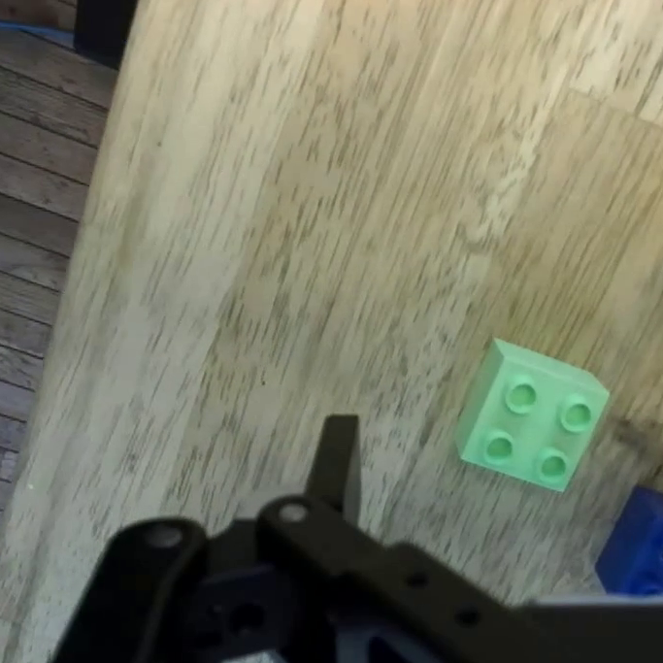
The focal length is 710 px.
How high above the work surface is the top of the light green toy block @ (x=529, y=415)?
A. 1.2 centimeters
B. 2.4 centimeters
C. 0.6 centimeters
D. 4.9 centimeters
B.
